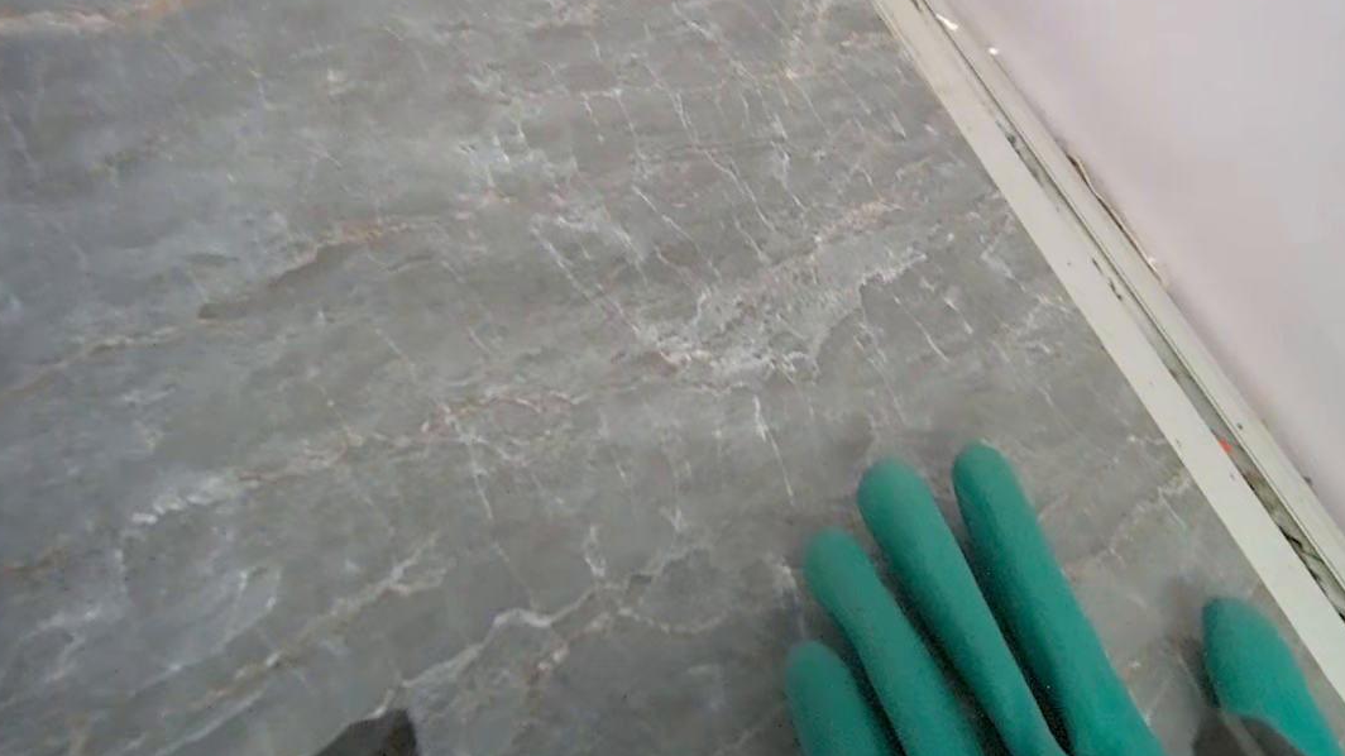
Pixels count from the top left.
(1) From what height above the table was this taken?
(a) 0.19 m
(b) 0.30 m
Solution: (a)
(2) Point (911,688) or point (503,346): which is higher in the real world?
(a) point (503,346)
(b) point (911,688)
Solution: (b)
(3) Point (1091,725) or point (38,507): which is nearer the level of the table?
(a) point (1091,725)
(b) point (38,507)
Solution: (b)
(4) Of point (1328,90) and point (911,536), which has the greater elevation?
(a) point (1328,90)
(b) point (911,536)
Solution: (a)
